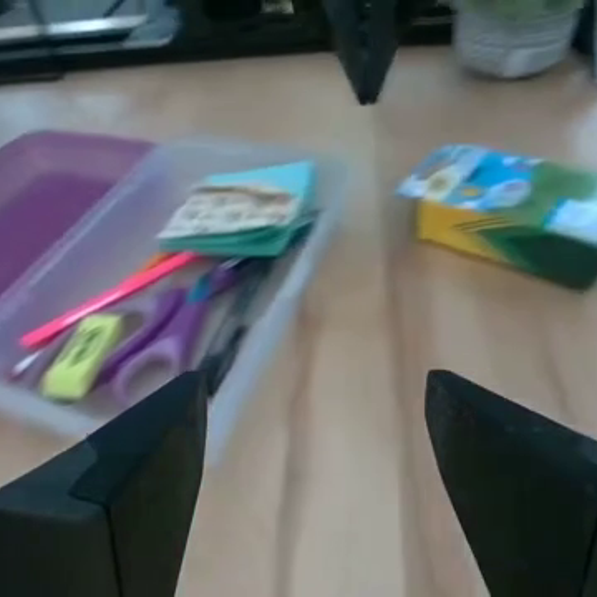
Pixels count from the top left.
> distance left right from fingers to the pink pencil seen at (171, 264) (cm)?
7 to the left
> Looking at the image, how far left or right of the fingertips is the small colourful pack seen at (528, 213) (cm)?
12 to the right
> How far is the pink pencil seen at (171, 264) in front of your fingers, counting only the gripper's forward direction (cm)?
20
